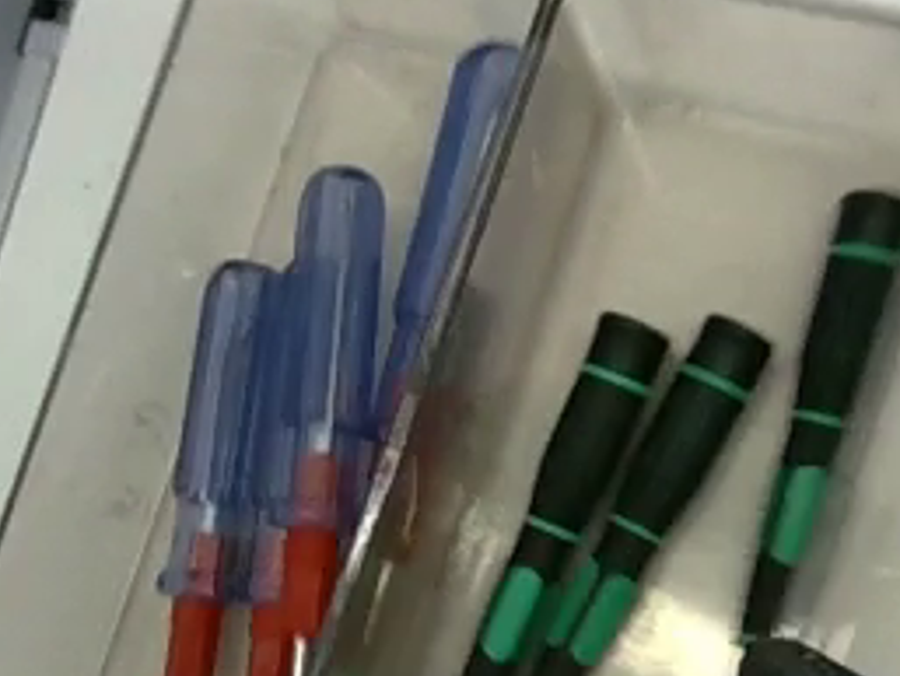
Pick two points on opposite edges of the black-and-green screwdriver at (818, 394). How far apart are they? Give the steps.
Real span ≈ 9.2 cm
Endpoints: (740, 636), (884, 193)
Span in the image = sqrt((884 - 740)^2 + (636 - 193)^2) = 466 px
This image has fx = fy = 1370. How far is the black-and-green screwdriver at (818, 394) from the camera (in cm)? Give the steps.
Distance = focal length * real span / span in the image = 1370 * 9.2 / 466 = 27.0 cm
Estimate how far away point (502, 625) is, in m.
0.284
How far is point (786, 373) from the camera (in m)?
0.286
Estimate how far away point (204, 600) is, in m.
0.308
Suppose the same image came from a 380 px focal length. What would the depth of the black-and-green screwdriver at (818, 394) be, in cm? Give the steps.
Distance = focal length * real span / span in the image = 380 * 9.2 / 466 = 7.5 cm
